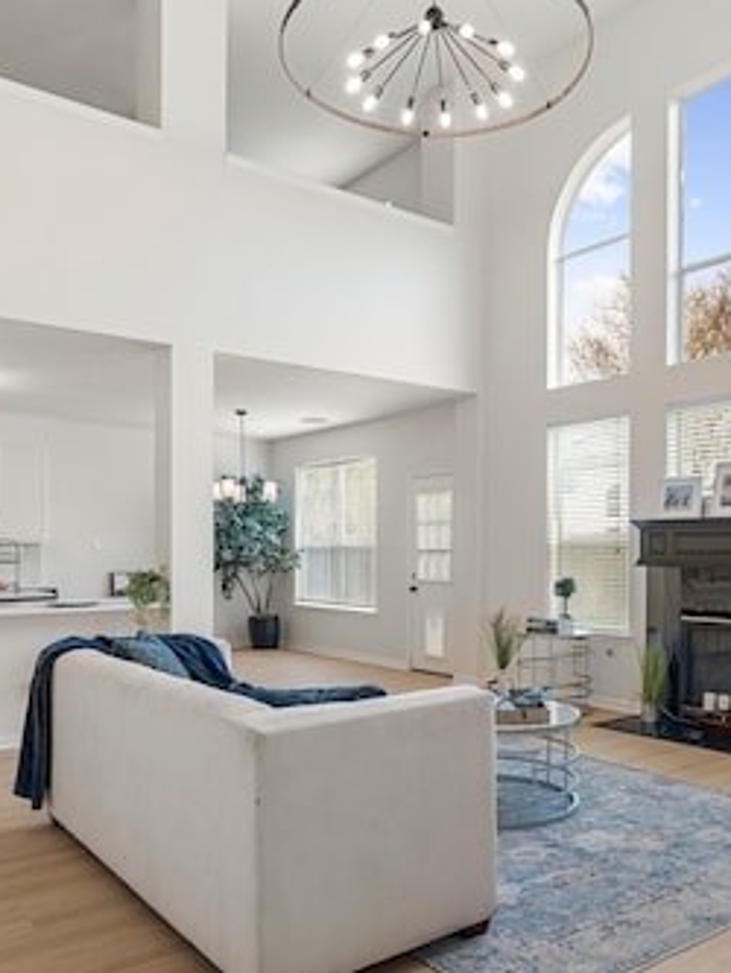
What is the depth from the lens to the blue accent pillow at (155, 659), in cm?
353.0
